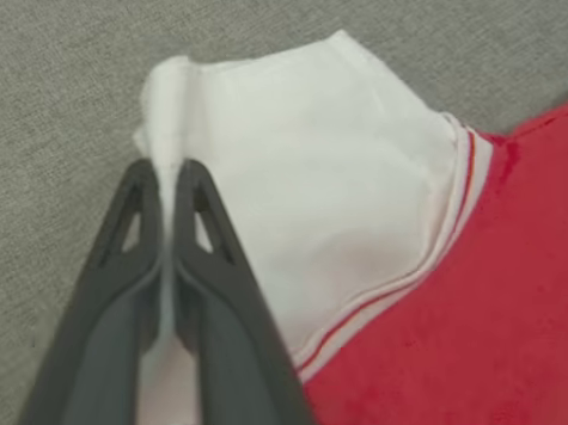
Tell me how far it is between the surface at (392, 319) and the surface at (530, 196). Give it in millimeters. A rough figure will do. 64
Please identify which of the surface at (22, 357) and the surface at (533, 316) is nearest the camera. surface at (22, 357)
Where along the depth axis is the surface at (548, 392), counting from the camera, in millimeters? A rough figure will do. 194
